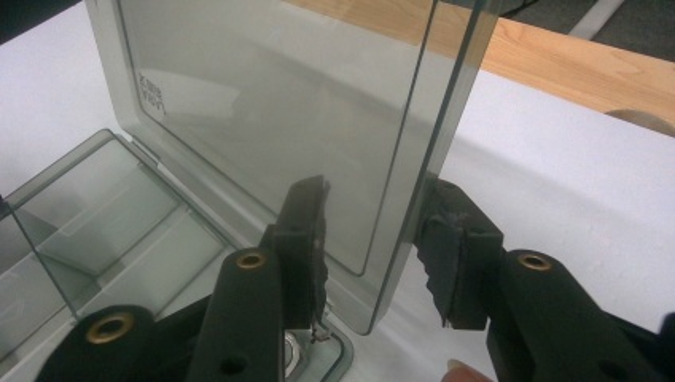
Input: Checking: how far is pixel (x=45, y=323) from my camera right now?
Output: 7.4 in
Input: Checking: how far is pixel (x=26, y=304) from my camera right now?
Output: 6.9 in
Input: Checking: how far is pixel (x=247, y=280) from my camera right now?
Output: 2.5 in
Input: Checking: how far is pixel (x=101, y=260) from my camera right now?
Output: 7.6 in
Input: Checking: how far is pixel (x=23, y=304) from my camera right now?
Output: 6.8 in
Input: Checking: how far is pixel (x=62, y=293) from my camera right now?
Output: 5.9 in
